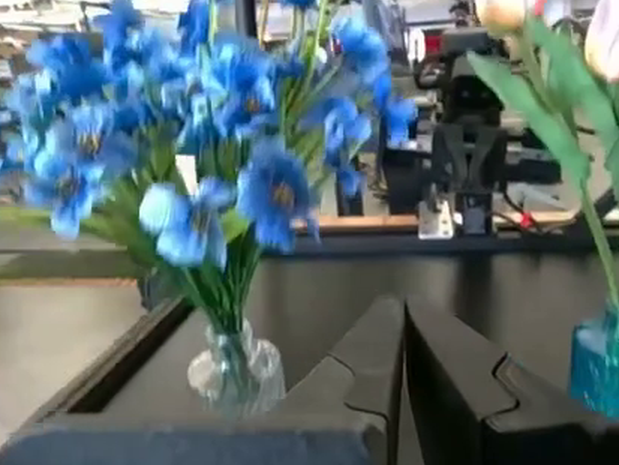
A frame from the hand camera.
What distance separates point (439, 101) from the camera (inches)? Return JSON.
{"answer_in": 19.5}
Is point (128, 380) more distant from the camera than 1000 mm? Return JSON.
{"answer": false}
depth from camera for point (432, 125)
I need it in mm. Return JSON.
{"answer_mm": 486}
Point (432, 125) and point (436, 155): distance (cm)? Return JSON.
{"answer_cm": 3.2}
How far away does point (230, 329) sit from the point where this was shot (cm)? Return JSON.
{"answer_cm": 31.7}
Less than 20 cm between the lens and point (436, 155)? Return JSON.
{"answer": false}
